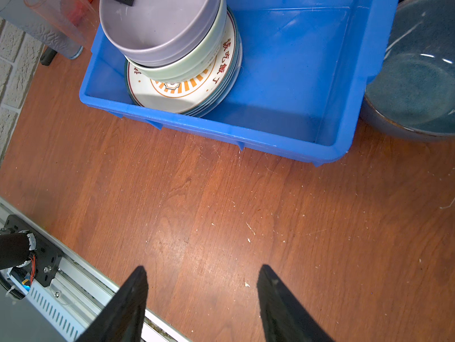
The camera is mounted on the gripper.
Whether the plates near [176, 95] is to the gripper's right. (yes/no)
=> no
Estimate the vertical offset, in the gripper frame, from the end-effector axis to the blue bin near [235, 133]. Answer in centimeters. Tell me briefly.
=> Move the gripper 2.5 centimeters up.
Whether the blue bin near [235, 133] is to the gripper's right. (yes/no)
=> yes
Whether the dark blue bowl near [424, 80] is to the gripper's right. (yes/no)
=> yes
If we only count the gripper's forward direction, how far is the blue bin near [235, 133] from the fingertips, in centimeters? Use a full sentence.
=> Projected onto the approach axis, the distance from the fingertips to the blue bin near [235, 133] comes to 13.6 centimeters.
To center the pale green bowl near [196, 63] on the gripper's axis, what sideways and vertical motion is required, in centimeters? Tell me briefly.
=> You'd move 0.3 centimeters to the left and 8.7 centimeters up.
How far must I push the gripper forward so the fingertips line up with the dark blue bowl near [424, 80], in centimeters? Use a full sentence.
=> The approach depth from the fingertips to the dark blue bowl near [424, 80] is about 18.3 centimeters.
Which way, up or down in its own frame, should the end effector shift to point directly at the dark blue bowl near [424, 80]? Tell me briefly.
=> You'd move up.
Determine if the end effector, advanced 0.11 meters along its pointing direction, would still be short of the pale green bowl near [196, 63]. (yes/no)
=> yes
